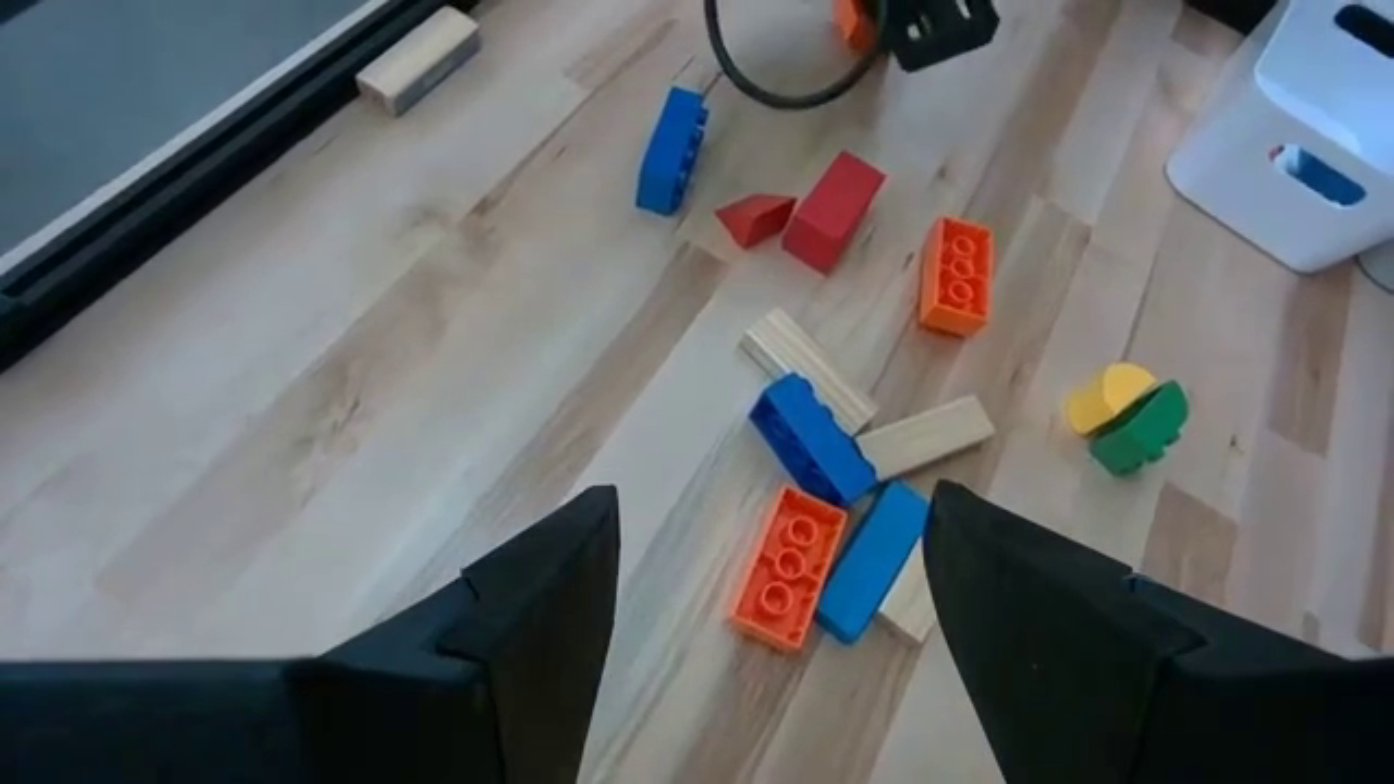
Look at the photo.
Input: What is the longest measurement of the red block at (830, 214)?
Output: 7 centimeters
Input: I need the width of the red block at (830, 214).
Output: 3 centimeters
